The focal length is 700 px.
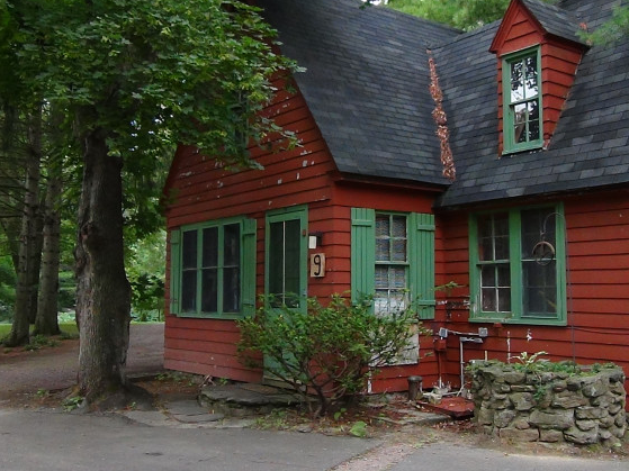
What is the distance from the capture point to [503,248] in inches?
387

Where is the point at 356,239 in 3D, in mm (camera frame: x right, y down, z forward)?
(582, 62, 9658)

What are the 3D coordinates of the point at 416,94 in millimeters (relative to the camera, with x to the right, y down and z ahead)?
(1797, -2465, 12092)

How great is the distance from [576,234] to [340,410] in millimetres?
3772

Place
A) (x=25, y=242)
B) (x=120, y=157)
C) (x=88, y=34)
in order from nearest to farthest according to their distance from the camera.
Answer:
(x=88, y=34) < (x=120, y=157) < (x=25, y=242)

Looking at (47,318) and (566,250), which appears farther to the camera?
(47,318)

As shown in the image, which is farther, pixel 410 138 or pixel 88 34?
pixel 410 138

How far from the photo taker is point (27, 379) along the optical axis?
1363cm

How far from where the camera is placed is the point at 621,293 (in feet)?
26.9

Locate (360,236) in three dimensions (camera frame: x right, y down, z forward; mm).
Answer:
(647, 15, 9699)

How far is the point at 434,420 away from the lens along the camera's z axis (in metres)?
8.73

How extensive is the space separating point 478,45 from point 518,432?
7451 millimetres

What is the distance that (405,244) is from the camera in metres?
10.3

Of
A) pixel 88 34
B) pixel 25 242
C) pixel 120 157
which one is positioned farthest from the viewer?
pixel 25 242

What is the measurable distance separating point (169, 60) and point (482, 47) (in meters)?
6.10

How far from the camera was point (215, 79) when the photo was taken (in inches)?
361

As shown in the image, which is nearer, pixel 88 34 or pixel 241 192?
pixel 88 34

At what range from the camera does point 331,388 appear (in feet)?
31.1

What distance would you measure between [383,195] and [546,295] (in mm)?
2656

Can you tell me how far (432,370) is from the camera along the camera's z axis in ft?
33.8

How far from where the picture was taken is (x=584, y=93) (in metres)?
9.59

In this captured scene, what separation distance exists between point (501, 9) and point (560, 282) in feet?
31.0

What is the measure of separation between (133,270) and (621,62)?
84.4 feet
